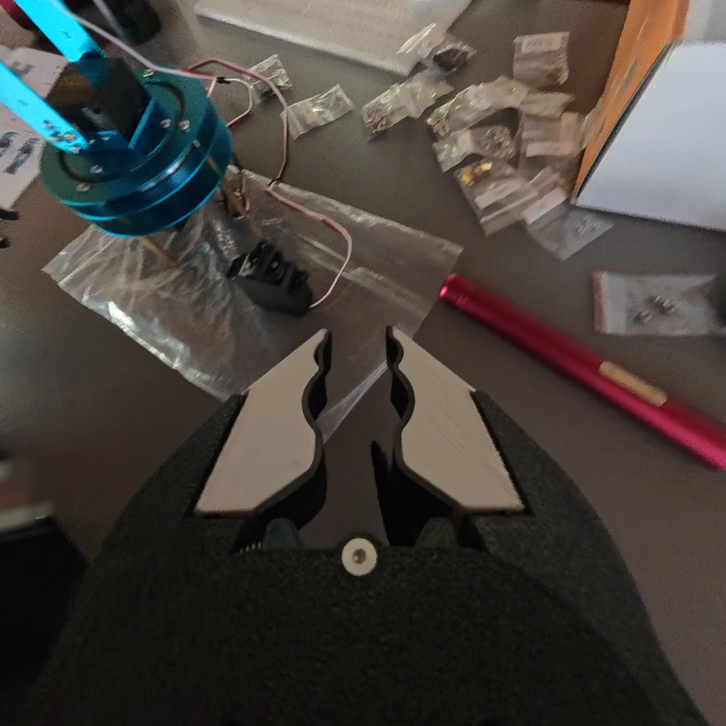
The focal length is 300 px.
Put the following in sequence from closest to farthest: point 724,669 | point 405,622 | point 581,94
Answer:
point 405,622 < point 724,669 < point 581,94

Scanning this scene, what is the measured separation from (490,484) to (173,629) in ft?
0.200

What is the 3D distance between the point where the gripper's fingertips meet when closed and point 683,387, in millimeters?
178

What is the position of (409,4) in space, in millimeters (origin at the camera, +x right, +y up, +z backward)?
(46, 355, -301)

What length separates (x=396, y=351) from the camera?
119mm

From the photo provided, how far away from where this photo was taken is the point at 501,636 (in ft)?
0.140

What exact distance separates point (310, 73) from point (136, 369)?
0.322 m

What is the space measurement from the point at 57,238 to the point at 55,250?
15 mm

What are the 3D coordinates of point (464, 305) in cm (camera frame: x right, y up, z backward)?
(6.3, 3.6, -19.0)

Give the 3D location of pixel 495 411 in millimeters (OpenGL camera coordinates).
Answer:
(38, -14, -87)

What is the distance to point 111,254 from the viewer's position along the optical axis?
26.5 cm

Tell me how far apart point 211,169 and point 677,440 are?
1.023ft

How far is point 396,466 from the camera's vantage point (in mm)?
73

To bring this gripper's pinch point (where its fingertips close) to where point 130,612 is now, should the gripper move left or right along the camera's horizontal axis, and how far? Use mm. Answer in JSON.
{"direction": "left", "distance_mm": 36}

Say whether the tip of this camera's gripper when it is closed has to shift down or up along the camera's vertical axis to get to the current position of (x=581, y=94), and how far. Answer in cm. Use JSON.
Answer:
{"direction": "up", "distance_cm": 19.3}

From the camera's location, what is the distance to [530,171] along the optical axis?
22.0cm

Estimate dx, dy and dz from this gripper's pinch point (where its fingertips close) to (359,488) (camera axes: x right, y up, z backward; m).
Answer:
(-0.001, -0.089, -0.026)

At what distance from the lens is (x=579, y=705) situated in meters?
0.037

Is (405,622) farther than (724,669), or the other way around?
(724,669)

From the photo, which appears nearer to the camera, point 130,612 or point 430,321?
point 130,612

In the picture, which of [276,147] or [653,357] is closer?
[653,357]

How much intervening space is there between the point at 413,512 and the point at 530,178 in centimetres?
24.6

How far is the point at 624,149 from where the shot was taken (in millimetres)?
169

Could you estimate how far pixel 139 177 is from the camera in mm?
181

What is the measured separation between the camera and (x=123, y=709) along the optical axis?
3.7cm

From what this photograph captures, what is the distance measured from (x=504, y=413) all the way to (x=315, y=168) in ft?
0.871

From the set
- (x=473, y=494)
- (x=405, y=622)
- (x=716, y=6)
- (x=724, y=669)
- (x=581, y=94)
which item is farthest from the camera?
(x=581, y=94)
